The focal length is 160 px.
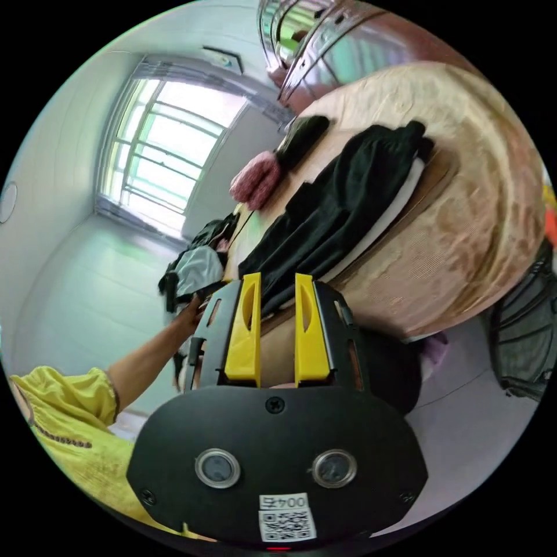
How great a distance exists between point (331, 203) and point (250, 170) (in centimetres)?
75.8

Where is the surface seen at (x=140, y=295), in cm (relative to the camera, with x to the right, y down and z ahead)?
(-265.6, 25.5, 253.4)

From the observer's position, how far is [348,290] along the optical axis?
27.0cm

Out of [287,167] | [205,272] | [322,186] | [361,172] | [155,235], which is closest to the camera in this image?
[361,172]

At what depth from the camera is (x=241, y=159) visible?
2.519 metres

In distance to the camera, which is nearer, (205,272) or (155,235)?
(205,272)

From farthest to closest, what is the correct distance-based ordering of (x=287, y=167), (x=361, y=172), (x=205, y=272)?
(x=205, y=272) > (x=287, y=167) > (x=361, y=172)

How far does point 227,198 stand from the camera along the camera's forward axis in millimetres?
3006

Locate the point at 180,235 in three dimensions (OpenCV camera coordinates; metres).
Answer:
(-2.326, -1.149, 3.457)

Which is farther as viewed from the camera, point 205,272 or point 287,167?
point 205,272

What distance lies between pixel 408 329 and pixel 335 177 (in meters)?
0.390

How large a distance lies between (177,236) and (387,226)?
4.201 metres

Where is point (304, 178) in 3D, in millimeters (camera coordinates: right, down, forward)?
(133, -472, 649)

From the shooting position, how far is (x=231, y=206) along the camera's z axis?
316.3 centimetres

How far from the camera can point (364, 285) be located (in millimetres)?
250

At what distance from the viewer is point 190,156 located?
240.7 centimetres

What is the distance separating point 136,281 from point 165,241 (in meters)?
1.262

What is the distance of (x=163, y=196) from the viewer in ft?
9.288

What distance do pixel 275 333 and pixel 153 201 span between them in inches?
163.46

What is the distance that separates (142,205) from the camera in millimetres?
2783

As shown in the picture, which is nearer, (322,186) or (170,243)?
(322,186)

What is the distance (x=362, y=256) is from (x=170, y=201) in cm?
409.0

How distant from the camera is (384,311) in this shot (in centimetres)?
23.6
